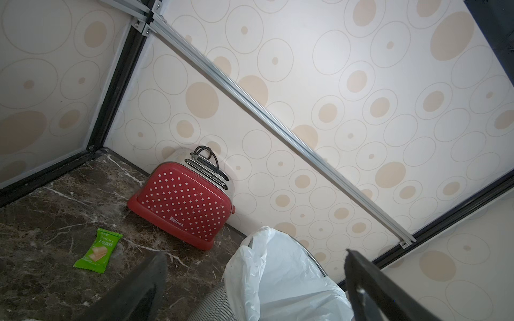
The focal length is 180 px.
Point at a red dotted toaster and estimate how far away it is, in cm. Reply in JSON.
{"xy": [182, 201], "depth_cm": 50.4}
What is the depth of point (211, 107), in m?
0.58
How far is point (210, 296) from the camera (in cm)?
35.0
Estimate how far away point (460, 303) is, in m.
0.58
